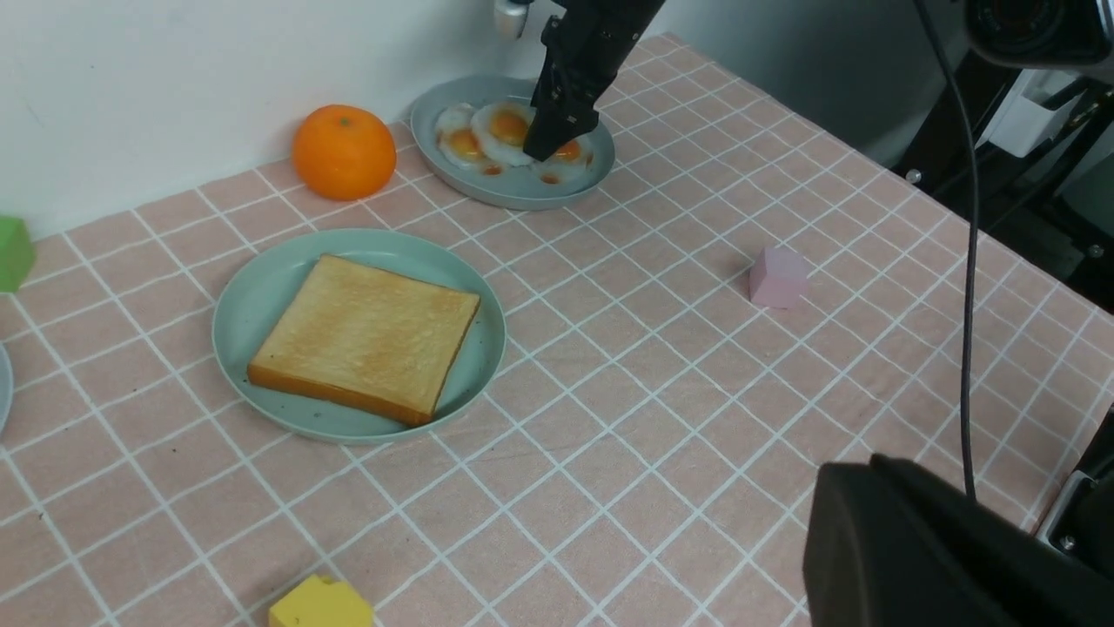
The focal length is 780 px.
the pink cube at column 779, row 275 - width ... 0.05 m.
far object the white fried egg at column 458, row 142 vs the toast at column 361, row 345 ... The white fried egg.
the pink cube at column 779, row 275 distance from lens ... 0.66 m.
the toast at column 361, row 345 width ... 0.12 m.
